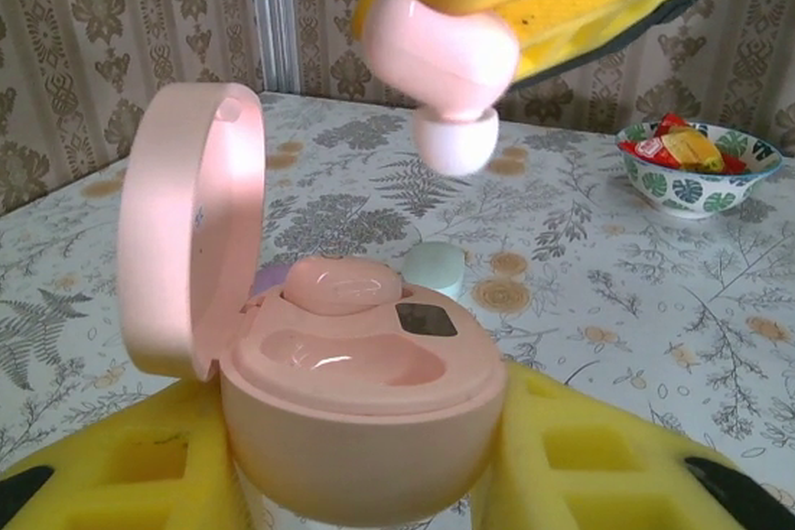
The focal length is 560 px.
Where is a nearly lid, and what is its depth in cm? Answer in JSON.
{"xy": [189, 224], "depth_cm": 5.7}
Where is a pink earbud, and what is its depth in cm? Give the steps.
Position in the image: (453, 62)
Endpoints: (370, 68), (495, 100)
Span in the image = √((495 − 370)² + (100 − 68)²) = 129 px
Real span ≈ 1.7 cm
Depth = focal length × real span ÷ span in the image = 560 × 1.7 ÷ 129 = 7.4 cm
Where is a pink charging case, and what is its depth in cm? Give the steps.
Position in the image: (362, 383)
Endpoints: (128, 161), (457, 497)
Span in the image = √((457 − 128)² + (497 − 161)²) = 470 px
Real span ≈ 5.5 cm
Depth = focal length × real span ÷ span in the image = 560 × 5.5 ÷ 470 = 6.6 cm
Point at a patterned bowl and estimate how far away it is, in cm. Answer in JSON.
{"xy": [680, 192], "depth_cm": 44.2}
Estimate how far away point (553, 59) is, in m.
0.106
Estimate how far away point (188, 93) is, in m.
0.070
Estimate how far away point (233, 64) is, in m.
0.803
